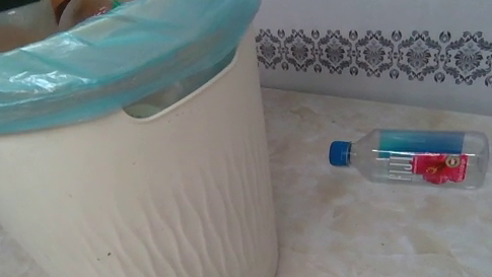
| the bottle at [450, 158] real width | 2.3 inches |
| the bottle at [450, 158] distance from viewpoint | 16.3 inches |
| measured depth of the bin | 9.8 inches |
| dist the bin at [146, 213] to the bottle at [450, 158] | 13.3 inches |
